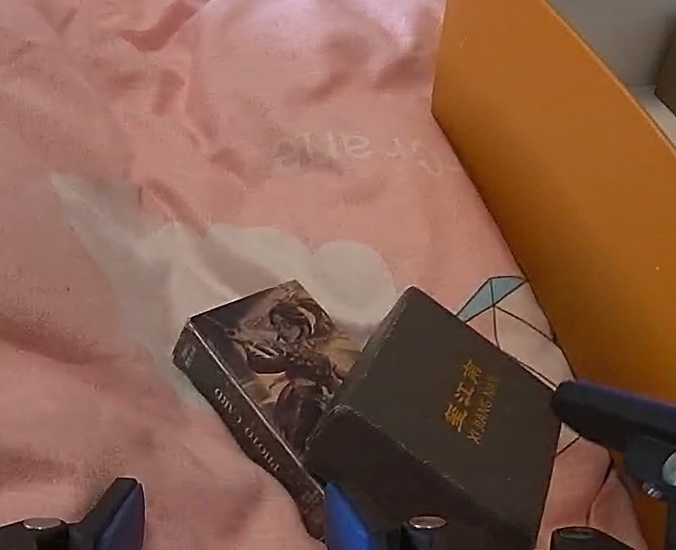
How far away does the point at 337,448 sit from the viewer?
0.643ft

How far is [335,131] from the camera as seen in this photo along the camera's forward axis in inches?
12.55

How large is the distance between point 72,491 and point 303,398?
9.8 centimetres

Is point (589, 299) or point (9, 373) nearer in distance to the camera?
point (9, 373)

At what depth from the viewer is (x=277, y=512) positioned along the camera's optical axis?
205mm

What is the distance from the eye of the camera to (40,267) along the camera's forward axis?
0.593 feet

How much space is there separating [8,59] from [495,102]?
8.00 inches

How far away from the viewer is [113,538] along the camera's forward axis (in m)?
0.104

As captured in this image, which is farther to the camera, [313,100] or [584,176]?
[313,100]

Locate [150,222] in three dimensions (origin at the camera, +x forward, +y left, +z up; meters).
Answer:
(0.276, 0.076, 0.022)

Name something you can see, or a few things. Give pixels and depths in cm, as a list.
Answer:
- orange storage box [586, 229]: 24.3 cm
- picture card box [269, 360]: 23.4 cm

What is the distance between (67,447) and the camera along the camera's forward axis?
0.497ft

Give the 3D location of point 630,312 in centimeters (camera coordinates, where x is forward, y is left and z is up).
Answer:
(22.6, -10.2, -1.1)

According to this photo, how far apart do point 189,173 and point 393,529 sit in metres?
0.222

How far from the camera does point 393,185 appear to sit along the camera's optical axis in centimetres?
30.5

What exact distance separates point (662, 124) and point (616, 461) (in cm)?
21.8

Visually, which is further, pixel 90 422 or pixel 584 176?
pixel 584 176

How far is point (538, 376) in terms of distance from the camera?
26.8 cm
